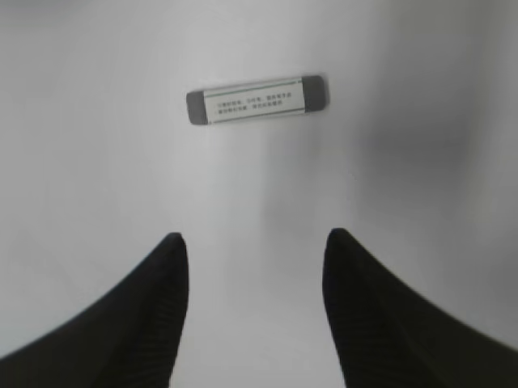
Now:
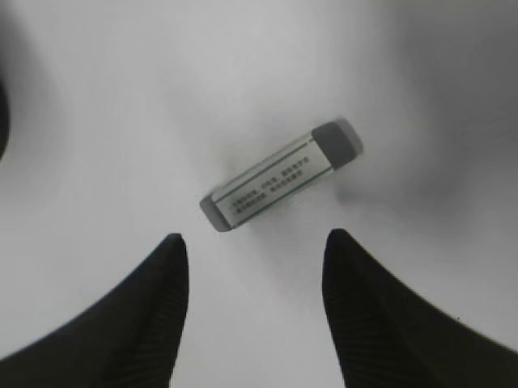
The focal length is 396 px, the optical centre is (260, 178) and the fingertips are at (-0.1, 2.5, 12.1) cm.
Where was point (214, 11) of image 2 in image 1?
out of view
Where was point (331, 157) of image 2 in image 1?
[307, 100]
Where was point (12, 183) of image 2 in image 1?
out of view
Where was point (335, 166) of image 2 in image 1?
[308, 108]
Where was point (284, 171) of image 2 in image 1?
[268, 96]
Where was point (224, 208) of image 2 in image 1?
[209, 104]
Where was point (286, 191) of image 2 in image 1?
[265, 112]
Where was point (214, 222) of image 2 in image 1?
[195, 113]
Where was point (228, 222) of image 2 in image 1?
[207, 117]
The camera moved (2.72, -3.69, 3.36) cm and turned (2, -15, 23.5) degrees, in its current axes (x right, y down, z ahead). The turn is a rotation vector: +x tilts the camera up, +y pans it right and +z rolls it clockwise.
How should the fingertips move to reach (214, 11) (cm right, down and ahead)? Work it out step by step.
In image 1: out of view, so can't triangulate
Depth by eye ≈ 14.0 cm
Right of the camera = (x - centre x) × depth / focal length = (214 - 260) × 14.0 / 396 = -1.6 cm
Down from the camera = (y - centre y) × depth / focal length = (11 - 178) × 14.0 / 396 = -5.9 cm
From the fingertips = (right, down, depth) - fingertips = (-1.6, -5.9, 14.0) - (-0.1, 2.5, 12.1) = (-1.5, -8.4, 1.9) cm
Between the fingers? no
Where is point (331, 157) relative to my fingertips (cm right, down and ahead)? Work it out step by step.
In image 1: (307, 100)
Lens distortion: small
Without the rotation = (307, 100) rotated by (-2, 15, -23.5) degrees = (379, 75)
Disparity in y = 75 - 157 = -82 px
Pixels from centre = 75 - 178 = -103 px
Depth = (focal length × move down - pixels from centre × move ahead) / disparity = (396 × (-3.69) - (-103) × 3.36) / (-82) = (-1461.24 - (-346.08)) / (-82) = -1115.16 / (-82) = 13.6 cm
Right of the camera = (x - centre x) × depth / focal length = (331 - 260) × 13.6 / 396 = 2.4 cm
Down from the camera = (y - centre y) × depth / focal length = (157 - 178) × 13.6 / 396 = -0.7 cm
From the fingertips = (right, down, depth) - fingertips = (2.4, -0.7, 13.6) - (-0.1, 2.5, 12.1) = (2.5, -3.2, 1.5) cm
Between the fingers? no
